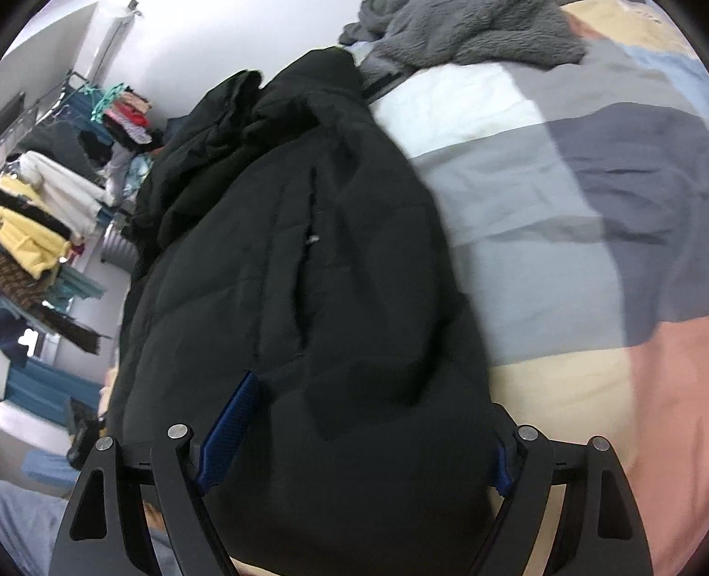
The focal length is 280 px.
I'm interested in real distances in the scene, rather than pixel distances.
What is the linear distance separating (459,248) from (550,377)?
0.079 metres

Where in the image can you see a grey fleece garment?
(467, 32)

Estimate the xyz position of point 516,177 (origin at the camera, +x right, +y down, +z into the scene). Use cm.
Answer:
(9.5, -6.6, 13.7)

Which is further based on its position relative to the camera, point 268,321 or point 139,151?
point 139,151

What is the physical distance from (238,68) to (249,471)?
2.062 metres

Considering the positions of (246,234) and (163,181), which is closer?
(246,234)

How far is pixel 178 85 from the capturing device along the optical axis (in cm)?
131.8

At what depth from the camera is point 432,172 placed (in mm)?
175

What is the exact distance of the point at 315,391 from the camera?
103 millimetres

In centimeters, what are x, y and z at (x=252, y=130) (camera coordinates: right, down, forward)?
(-10.4, -16.4, 24.6)

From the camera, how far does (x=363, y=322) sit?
4.58 inches

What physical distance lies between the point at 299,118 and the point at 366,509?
0.285m

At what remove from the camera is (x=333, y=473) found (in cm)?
8.0

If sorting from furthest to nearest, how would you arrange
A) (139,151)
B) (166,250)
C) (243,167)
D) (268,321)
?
(139,151) → (166,250) → (243,167) → (268,321)

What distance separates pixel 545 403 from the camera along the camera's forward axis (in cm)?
8.8

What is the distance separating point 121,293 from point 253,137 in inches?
89.77

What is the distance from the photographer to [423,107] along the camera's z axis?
0.721ft

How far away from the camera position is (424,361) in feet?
0.323
